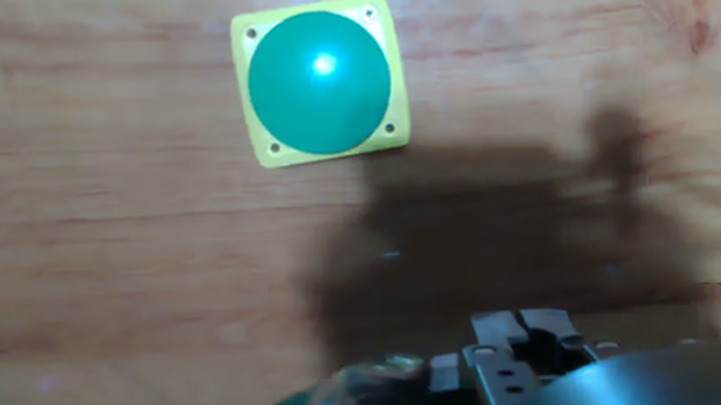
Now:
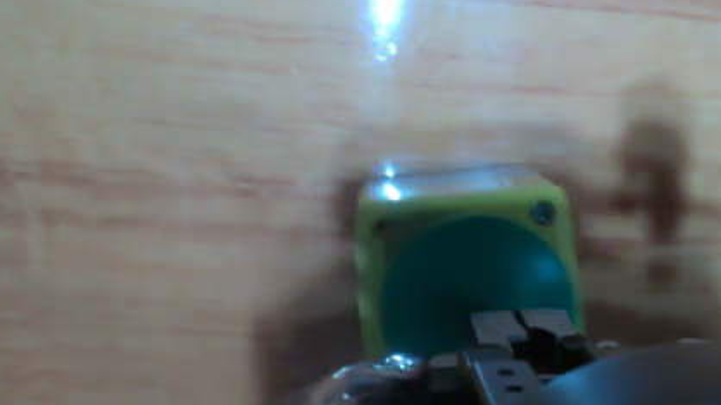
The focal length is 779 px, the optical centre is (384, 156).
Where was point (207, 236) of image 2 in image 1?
[134, 74]
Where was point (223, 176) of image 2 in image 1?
[140, 24]
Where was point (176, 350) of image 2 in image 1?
[120, 166]
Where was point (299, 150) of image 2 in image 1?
out of view
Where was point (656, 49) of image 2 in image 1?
out of view
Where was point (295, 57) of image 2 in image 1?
out of view
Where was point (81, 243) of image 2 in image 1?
[35, 87]
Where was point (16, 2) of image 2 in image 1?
out of view
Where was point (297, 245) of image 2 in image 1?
[206, 75]
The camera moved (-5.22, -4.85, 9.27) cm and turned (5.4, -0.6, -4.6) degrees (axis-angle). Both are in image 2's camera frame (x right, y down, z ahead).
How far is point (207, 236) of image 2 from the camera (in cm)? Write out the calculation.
In image 1: (134, 74)
Lens distortion: small
Corrected for the turn = (134, 74) rotated by (-5.4, 0.6, 4.6) degrees = (149, 129)
Disparity in y = 129 - 236 = -107 px
Pixels from centre = 129 - 156 = -27 px
Depth = (focal length * move down - pixels from centre * move ahead) / disparity = (779 * (-4.85) - (-27) * 9.27) / (-107) = (-3778.15 - (-250.29)) / (-107) = -3527.86 / (-107) = 33.0 cm
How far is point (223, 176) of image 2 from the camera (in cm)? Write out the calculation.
In image 1: (140, 24)
Lens distortion: small
Corrected for the turn = (140, 24) rotated by (-5.4, 0.6, 4.6) degrees = (160, 80)
Disparity in y = 80 - 176 = -96 px
Pixels from centre = 80 - 156 = -76 px
Depth = (focal length * move down - pixels from centre * move ahead) / disparity = (779 * (-4.85) - (-76) * 9.27) / (-96) = (-3778.15 - (-704.52)) / (-96) = -3073.63 / (-96) = 32.0 cm
